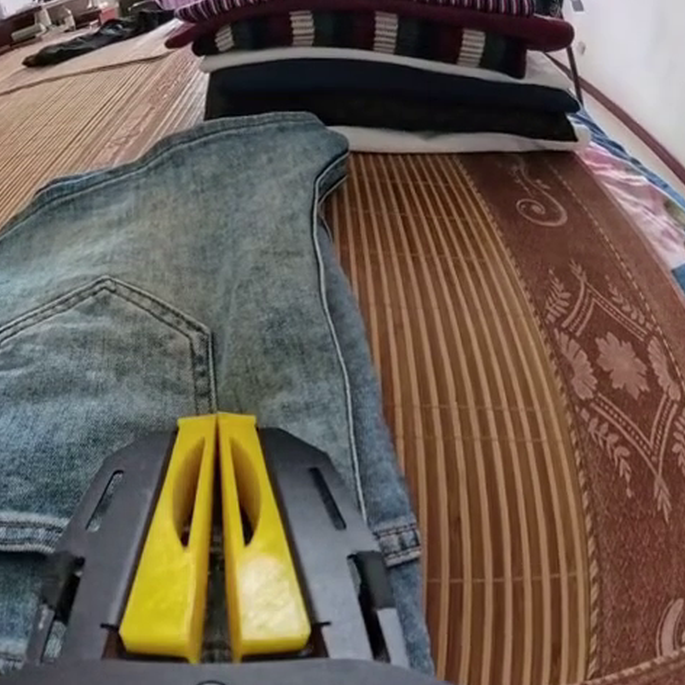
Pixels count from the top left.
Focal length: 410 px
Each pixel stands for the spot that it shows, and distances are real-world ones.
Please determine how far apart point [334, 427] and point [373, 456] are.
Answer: They're about 32 millimeters apart.
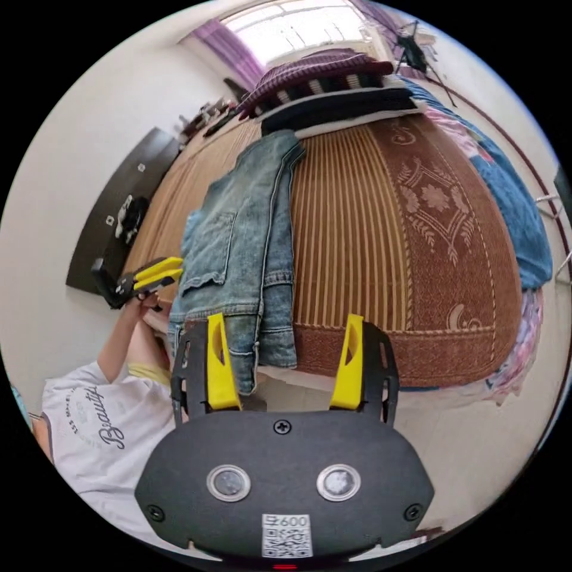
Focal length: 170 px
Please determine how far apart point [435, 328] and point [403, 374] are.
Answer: They're about 91 millimeters apart.
